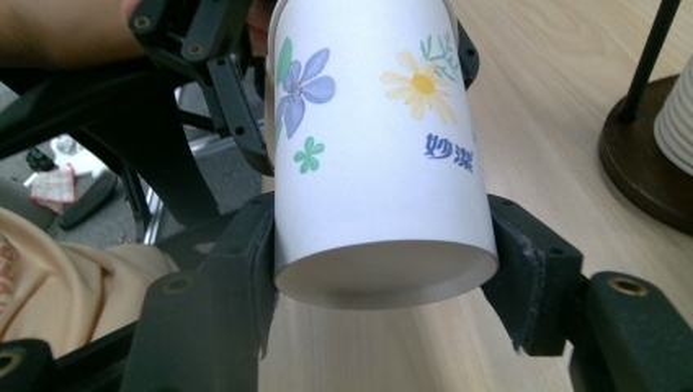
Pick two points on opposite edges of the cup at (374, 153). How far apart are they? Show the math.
True size: about 4.4 cm
Opposite edges: (275, 156), (475, 151)
Apparent size = sqrt((475 - 275)^2 + (156 - 151)^2) = 200 px
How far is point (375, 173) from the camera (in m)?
0.066
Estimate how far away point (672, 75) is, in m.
0.201
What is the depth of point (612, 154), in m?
0.184
